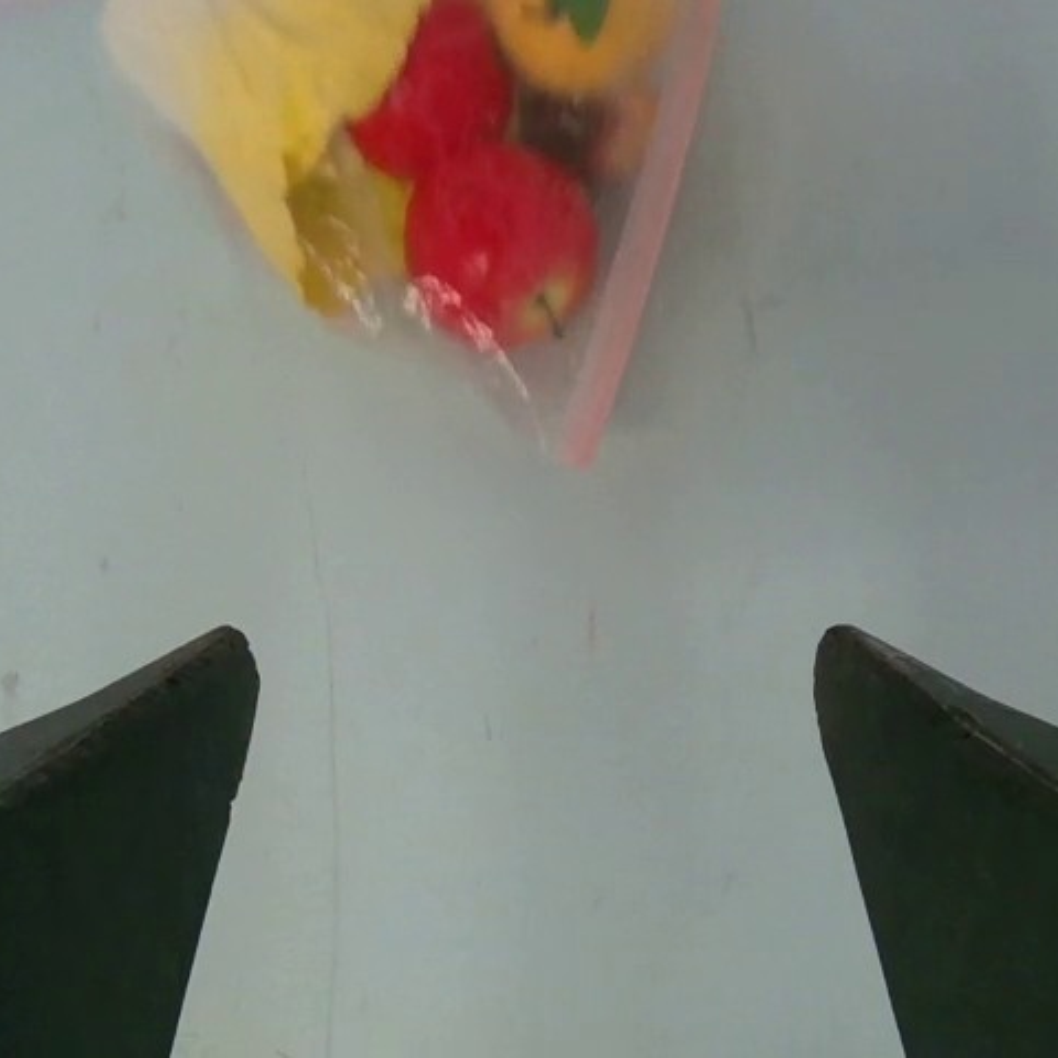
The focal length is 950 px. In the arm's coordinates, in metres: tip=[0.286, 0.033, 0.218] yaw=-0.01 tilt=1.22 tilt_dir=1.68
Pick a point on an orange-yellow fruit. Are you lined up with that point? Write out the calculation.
Orange-yellow fruit: pixel (583, 45)
Going straight down, the gripper lands at: (718, 757)
Error right in the picture: about -0.024 m
Error up in the picture: about 0.257 m
Picture right, in the arm's axes = (cos(yaw), sin(yaw)) = (cos(-0.01), sin(-0.01)) = (1.000, -0.010)
Picture up, in the arm's axes = (-sin(yaw), cos(yaw)) = (0.010, 1.000)
Move = error right * picture right + error up * picture up = -0.024 * (1.000, -0.010) + 0.257 * (0.010, 1.000) = (-0.021, 0.257) m
Goal = tip + move = (0.286, 0.033) + (-0.021, 0.257) = (0.265, 0.290) m
Distance to move = sqrt((-0.021)^2 + 0.257^2) = 0.258 m
Lined up (within 0.02 m)? 0.258 >= 0.02, so no
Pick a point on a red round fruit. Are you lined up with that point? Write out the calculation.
Red round fruit: pixel (446, 109)
Going straight down, the gripper lands at: (718, 757)
Error right in the picture: about -0.077 m
Error up in the picture: about 0.238 m
Picture right, in the arm's axes = (cos(yaw), sin(yaw)) = (cos(-0.01), sin(-0.01)) = (1.000, -0.010)
Picture up, in the arm's axes = (-sin(yaw), cos(yaw)) = (0.010, 1.000)
Move = error right * picture right + error up * picture up = -0.077 * (1.000, -0.010) + 0.238 * (0.010, 1.000) = (-0.075, 0.239) m
Goal = tip + move = (0.286, 0.033) + (-0.075, 0.239) = (0.211, 0.272) m
Distance to move = sqrt((-0.075)^2 + 0.239^2) = 0.250 m
Lined up (within 0.02 m)? 0.250 >= 0.02, so no
